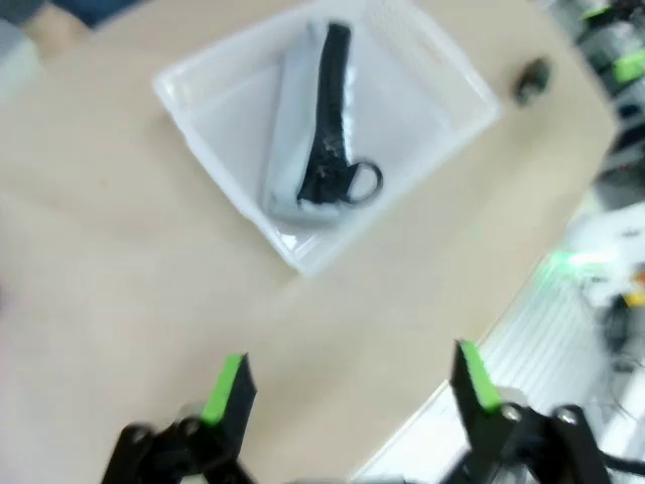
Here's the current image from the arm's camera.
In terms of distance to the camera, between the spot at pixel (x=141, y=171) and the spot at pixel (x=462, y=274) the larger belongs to the spot at pixel (x=462, y=274).
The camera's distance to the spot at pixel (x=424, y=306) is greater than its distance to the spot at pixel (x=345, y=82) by 10.9 centimeters.
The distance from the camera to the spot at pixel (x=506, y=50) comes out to 49.8 centimeters.
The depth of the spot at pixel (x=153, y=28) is 34.9 centimeters.
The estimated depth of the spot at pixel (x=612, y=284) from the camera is 59.6 centimeters.
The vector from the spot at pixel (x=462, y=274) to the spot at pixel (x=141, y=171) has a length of 37.6 centimeters.
